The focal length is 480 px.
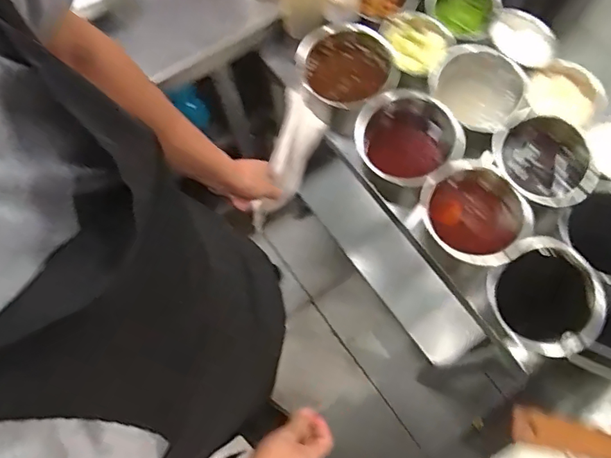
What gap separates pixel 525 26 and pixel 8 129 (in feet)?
2.769

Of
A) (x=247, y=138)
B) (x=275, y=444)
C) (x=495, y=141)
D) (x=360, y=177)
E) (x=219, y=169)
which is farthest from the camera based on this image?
(x=247, y=138)

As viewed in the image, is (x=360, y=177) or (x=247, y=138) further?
(x=247, y=138)

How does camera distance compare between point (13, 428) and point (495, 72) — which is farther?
point (495, 72)

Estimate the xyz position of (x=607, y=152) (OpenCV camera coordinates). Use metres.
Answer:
(0.517, -0.130, 0.772)

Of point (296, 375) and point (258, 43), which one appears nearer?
point (258, 43)

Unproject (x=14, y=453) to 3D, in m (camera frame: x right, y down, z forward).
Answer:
(-0.138, 0.109, 0.240)

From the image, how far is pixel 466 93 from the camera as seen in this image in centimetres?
81.5

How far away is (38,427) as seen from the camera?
0.817 ft

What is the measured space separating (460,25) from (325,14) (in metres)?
0.259

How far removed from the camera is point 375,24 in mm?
851

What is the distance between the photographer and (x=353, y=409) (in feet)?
4.658

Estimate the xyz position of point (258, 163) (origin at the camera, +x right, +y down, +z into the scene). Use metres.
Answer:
(-0.072, -0.106, 0.800)

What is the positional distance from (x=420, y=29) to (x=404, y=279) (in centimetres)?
67.8

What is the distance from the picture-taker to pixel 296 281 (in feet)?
5.111

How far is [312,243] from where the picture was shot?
1567mm

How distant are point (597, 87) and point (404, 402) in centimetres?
101.4

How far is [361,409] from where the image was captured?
4.653ft

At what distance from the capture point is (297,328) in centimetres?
153.8

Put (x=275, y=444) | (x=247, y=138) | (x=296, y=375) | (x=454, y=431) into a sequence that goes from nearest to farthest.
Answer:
(x=275, y=444) → (x=247, y=138) → (x=454, y=431) → (x=296, y=375)

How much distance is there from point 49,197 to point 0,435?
0.378 feet

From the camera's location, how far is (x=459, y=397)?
136.2 centimetres

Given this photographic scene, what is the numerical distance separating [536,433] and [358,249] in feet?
2.873
